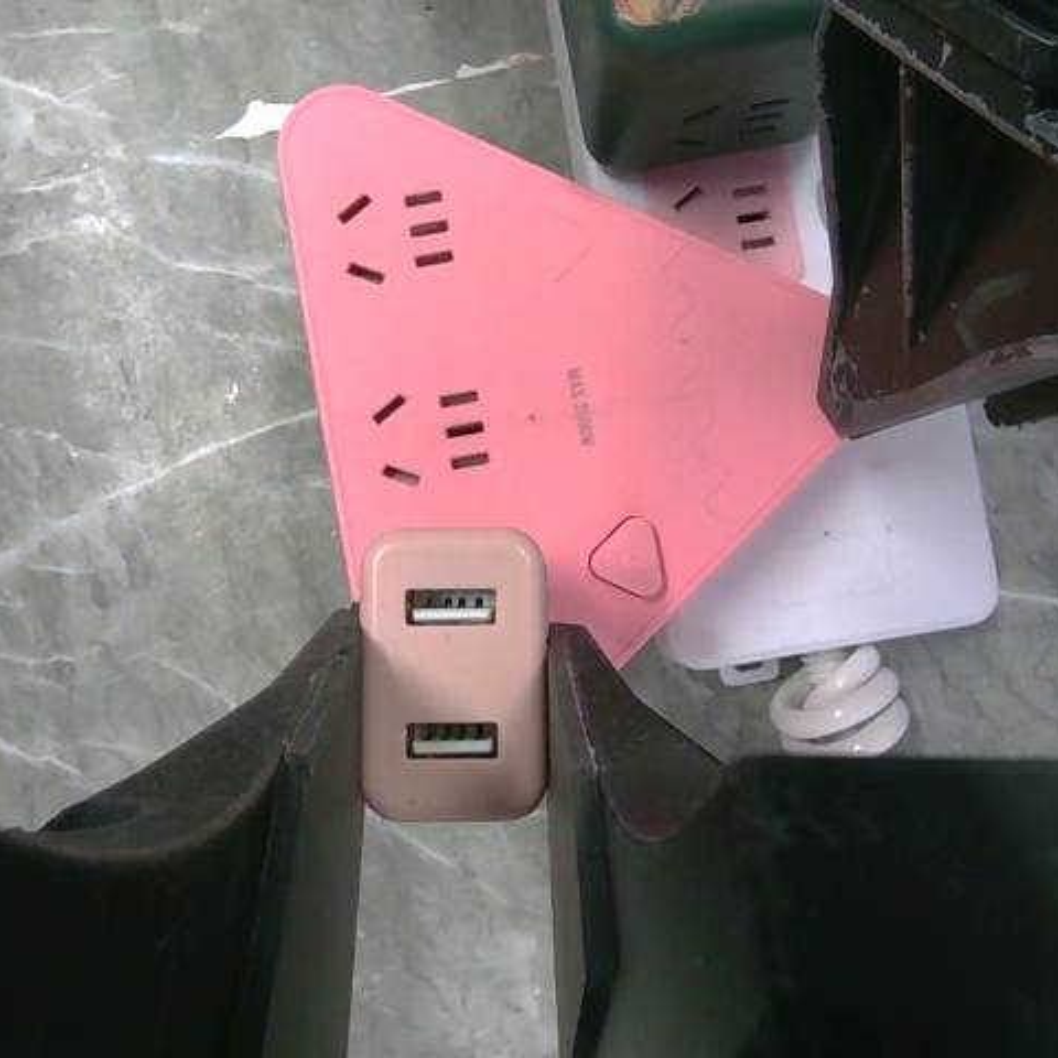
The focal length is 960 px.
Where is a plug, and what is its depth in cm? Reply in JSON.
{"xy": [452, 583], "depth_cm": 13.1}
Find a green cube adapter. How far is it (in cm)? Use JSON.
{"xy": [693, 67], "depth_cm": 17.8}
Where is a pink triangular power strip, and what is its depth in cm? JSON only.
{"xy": [569, 362], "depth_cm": 19.4}
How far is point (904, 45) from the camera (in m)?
0.12
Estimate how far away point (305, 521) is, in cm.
25.4
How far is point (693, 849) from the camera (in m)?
0.04
